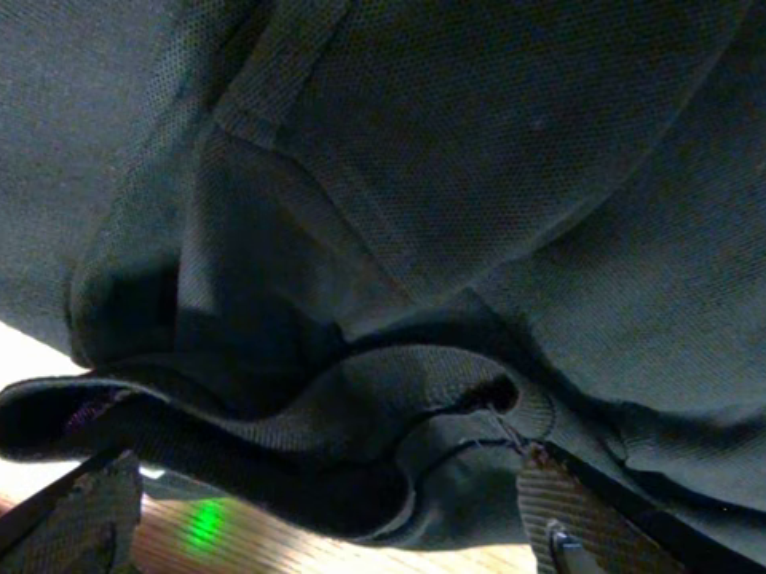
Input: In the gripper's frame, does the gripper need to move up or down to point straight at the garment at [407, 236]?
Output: For pointing at the garment at [407, 236], the required vertical shift in the gripper frame is up.
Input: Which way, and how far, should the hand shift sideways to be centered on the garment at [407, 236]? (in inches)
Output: The lateral shift required before the jaws line up with the garment at [407, 236] is 0.6 in to the right.
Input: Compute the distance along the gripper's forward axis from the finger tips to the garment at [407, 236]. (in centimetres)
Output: The fingertips would draw level with the garment at [407, 236] after a forward move of 2.3 cm.
